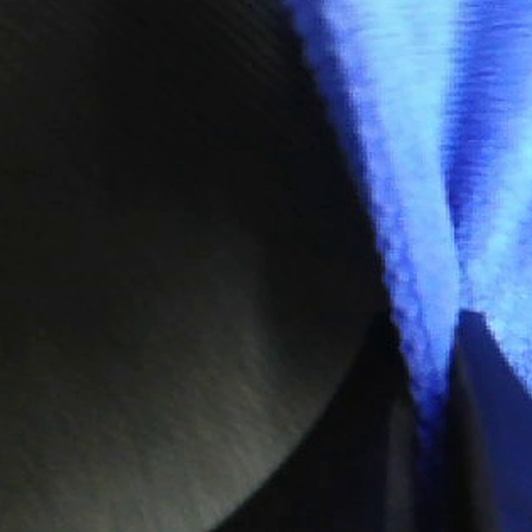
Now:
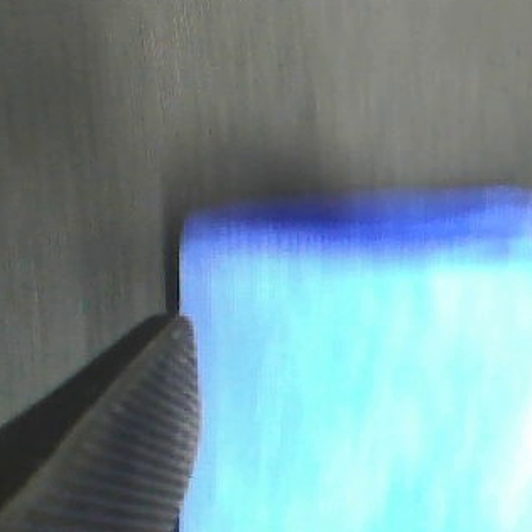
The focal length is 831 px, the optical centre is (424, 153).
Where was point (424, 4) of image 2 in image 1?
out of view
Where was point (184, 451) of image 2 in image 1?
on the gripper
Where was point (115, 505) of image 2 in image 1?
on the gripper
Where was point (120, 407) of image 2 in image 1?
on the gripper
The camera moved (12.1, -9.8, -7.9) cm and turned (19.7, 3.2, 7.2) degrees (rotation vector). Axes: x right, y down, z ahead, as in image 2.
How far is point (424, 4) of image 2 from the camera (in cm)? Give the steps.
Match in image 1: out of view, so can't triangulate
Depth ≈ 30.3 cm
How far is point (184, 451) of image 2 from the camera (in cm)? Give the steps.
Match in image 1: it moves with the camera, so can't triangulate
Depth ≈ 11.4 cm
